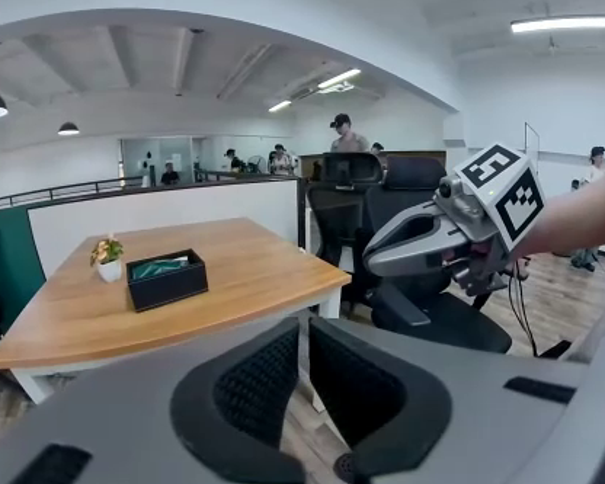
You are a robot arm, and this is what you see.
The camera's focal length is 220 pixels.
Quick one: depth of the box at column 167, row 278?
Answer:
53 cm
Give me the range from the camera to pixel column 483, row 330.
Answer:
78 cm
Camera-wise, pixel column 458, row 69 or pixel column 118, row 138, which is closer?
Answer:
Pixel column 458, row 69
